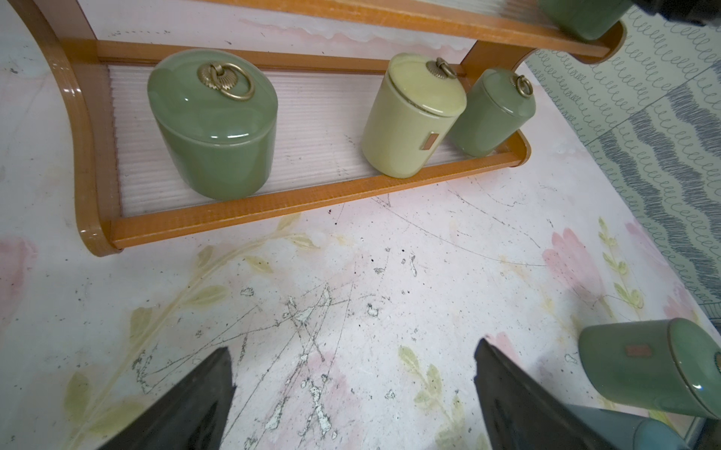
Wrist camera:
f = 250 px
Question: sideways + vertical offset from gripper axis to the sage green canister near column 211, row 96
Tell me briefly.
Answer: Adjust 8.4 cm left and 8.1 cm up.

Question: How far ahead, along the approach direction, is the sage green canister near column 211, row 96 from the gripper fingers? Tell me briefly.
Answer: 10.1 cm or so.

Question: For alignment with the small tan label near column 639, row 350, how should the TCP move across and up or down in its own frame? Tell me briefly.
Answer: It's 28.8 cm right and 14.0 cm down.

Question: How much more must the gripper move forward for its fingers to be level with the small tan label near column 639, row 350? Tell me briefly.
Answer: Looks like 10.9 cm.

